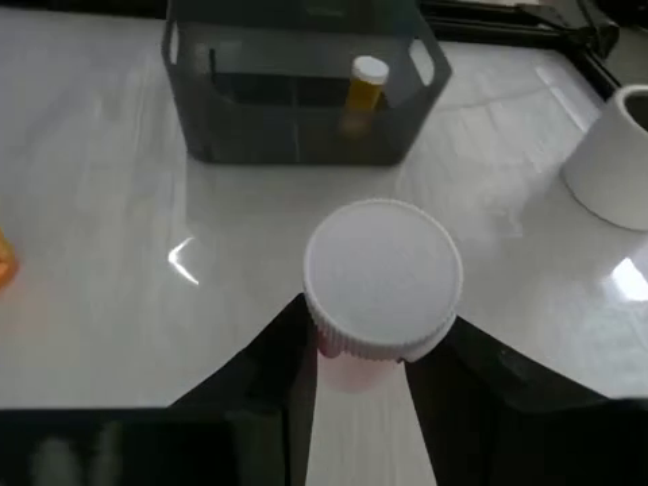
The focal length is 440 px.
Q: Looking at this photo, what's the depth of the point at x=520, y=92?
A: 43.9cm.
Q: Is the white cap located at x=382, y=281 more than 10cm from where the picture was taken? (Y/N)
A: N.
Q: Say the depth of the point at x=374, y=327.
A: 6.6cm.
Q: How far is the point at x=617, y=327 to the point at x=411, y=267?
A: 28.1cm.
